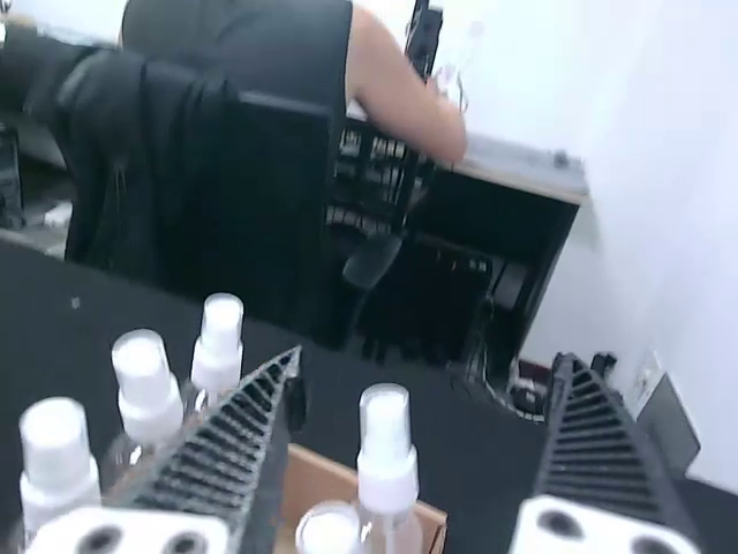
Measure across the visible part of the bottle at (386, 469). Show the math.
True size ≈ 2.2 cm
Endpoints: (357, 472), (417, 467)
Size in the image = √((417 − 357)² + (472 − 467)²) = 60 px
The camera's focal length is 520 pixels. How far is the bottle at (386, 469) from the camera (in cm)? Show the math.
Depth = focal length × true size ÷ size in the image = 520 × 2.2 ÷ 60 = 19.1 cm
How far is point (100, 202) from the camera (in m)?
0.63
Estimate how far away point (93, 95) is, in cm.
57.0
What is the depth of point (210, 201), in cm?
66.0
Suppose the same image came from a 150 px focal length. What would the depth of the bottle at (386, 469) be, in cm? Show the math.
Depth = focal length × true size ÷ size in the image = 150 × 2.2 ÷ 60 = 5.5 cm
